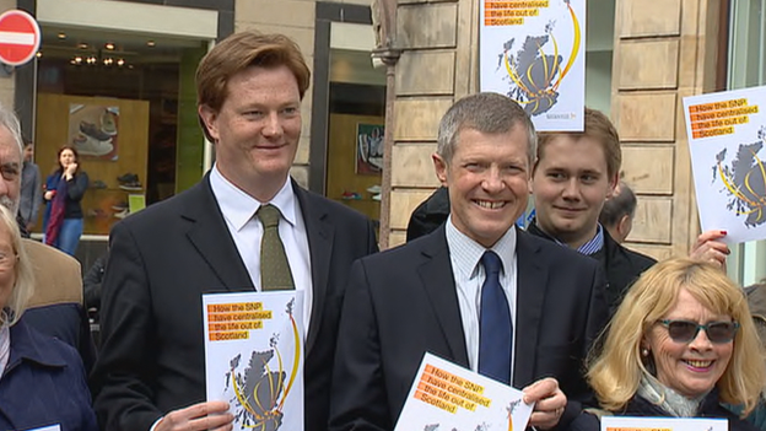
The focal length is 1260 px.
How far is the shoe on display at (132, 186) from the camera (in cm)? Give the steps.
Edge pixels: (118, 185), (142, 185)
Actual size ≈ 35.7 cm
Size in the image = 142 − 118 = 24 px
Depth = focal length × actual size ÷ size in the image = 1260 × 35.7 ÷ 24 = 1874.2 cm
